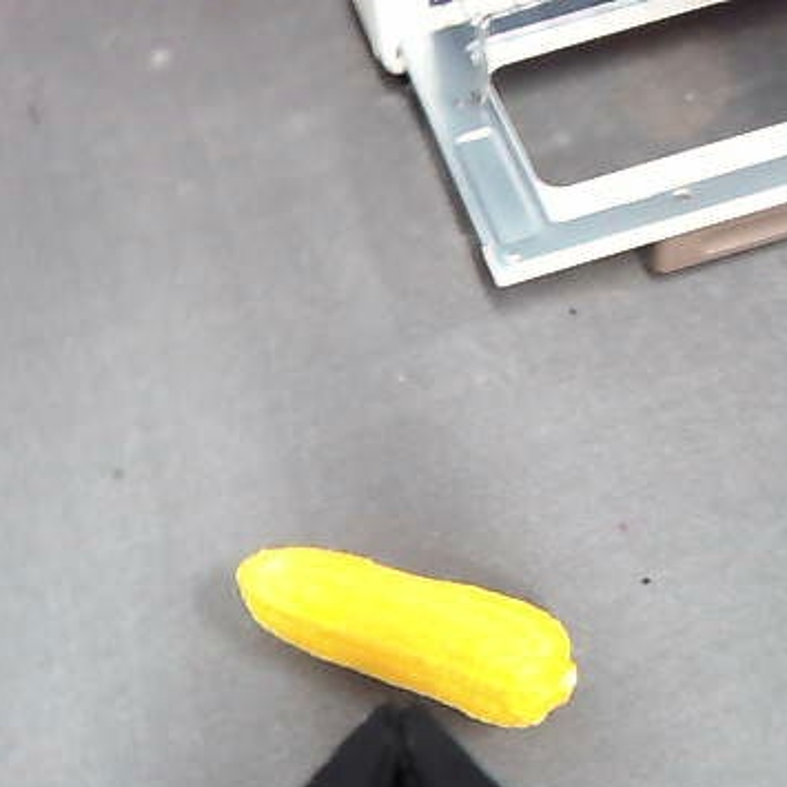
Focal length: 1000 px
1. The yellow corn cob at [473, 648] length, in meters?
0.132 meters, roughly.
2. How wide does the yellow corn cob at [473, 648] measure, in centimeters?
About 4.0 centimeters, judging by the image.
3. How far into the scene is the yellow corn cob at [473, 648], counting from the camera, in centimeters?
Somewhere near 34.6 centimeters.
